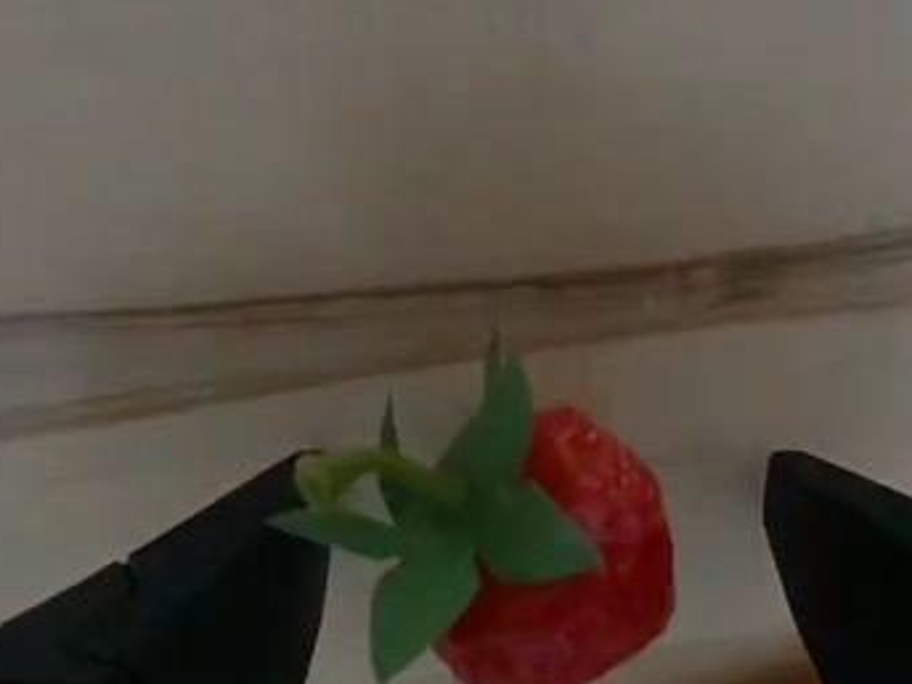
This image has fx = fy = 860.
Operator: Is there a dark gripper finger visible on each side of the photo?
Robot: Yes, a dark gripper finger is visible on both the left and the right side.
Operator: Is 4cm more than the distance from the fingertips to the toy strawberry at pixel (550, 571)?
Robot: yes
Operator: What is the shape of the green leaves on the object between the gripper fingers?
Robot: The leaves are flat and taper to points.
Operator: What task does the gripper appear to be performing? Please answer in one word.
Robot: Grasping
